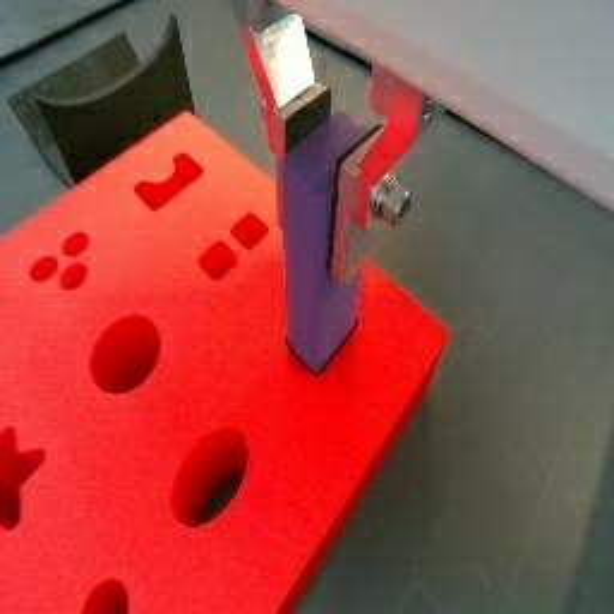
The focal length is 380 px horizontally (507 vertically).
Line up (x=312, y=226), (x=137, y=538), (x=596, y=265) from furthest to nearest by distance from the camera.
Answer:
(x=596, y=265) > (x=137, y=538) > (x=312, y=226)

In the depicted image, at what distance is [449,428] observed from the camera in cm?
22.2

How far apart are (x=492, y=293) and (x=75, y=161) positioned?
0.32 meters

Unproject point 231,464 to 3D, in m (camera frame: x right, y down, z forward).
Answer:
(-0.035, 0.060, 0.193)

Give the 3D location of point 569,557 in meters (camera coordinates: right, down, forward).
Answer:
(0.138, 0.095, 0.191)

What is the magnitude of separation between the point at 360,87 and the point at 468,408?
270 mm

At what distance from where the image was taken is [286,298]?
17.2 centimetres

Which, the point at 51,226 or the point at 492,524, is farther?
the point at 51,226

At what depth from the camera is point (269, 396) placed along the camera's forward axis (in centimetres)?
17.8

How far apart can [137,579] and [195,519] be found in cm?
4.1

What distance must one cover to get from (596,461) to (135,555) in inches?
9.56

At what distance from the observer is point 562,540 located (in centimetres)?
19.4

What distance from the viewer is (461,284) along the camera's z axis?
0.885 ft

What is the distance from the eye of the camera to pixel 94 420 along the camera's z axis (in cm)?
17.3

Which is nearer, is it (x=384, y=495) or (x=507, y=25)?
(x=507, y=25)

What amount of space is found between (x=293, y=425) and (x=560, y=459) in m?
0.16

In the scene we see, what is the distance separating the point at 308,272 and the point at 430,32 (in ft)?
0.27

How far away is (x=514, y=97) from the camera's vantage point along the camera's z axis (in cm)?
6.5

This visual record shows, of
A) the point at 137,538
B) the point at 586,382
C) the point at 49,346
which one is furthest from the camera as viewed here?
the point at 586,382

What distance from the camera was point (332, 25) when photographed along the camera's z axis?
0.08 metres

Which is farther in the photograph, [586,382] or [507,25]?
[586,382]

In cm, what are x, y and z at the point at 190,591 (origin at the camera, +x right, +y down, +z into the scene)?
(-4.2, 8.1, 14.2)

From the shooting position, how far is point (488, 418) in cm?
22.5
